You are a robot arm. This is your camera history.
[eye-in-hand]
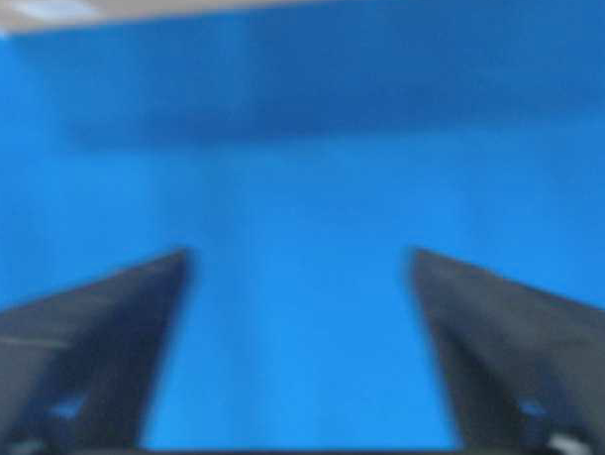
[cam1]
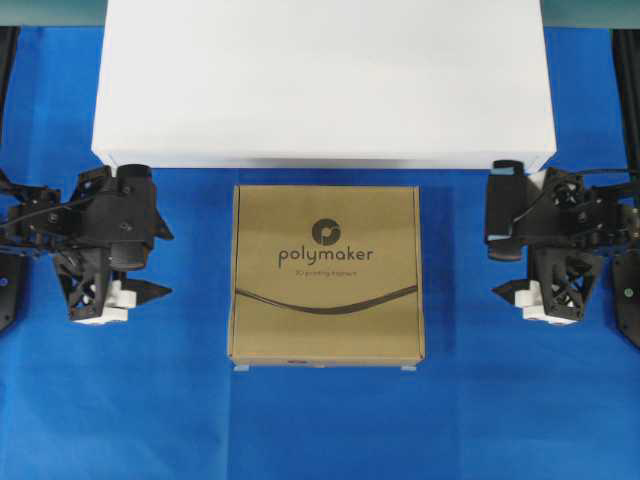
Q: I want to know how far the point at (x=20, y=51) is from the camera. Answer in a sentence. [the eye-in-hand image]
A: The point at (x=20, y=51) sits about 24.9 centimetres away.
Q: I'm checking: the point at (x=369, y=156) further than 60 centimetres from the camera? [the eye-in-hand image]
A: no
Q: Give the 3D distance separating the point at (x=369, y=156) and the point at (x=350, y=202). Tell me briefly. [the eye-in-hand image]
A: Looks like 2.0 centimetres.
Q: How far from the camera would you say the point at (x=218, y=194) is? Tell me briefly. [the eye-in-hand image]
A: 25.8 centimetres or so.
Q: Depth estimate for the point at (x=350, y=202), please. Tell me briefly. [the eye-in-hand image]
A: 25.9 centimetres from the camera.
